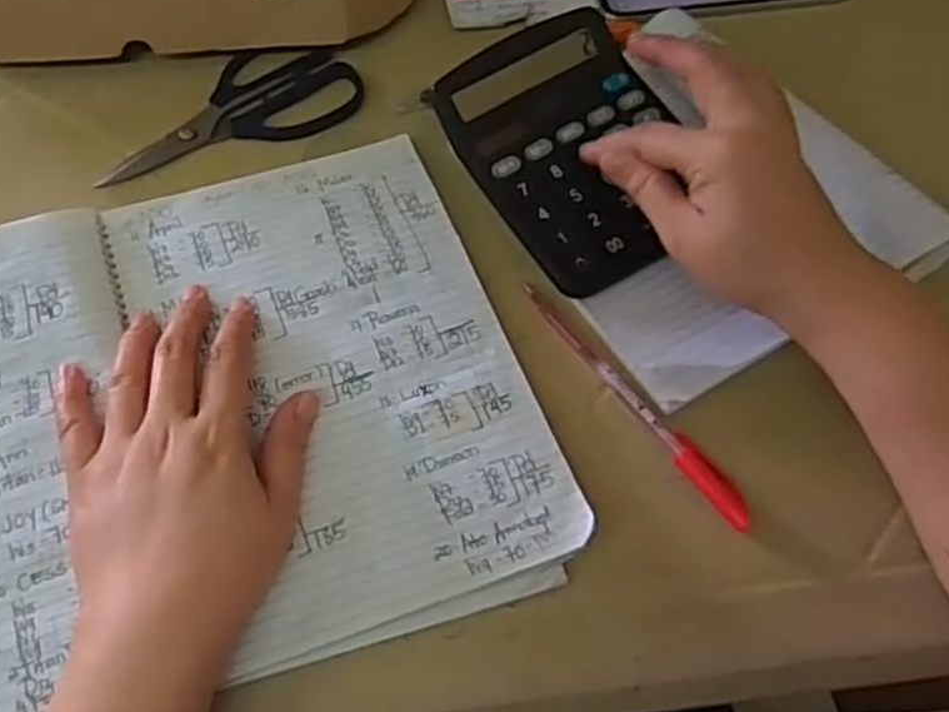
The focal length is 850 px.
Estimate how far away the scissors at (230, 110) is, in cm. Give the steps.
Edges: (109, 173), (359, 110)
Real span across the view ≈ 15.6 cm
Span in pixels = √((359 − 109)² + (173 − 110)²) = 258 px
Distance from the camera = focal length × real span / span in pixels = 850 × 15.6 / 258 = 51.4 cm
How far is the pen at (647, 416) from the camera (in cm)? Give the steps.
Edges: (530, 286), (751, 526)
Real span across the view ≈ 15.9 cm
Span in pixels = √((751 − 530)² + (526 − 286)²) = 326 px
Distance from the camera = focal length × real span / span in pixels = 850 × 15.9 / 326 = 41.5 cm
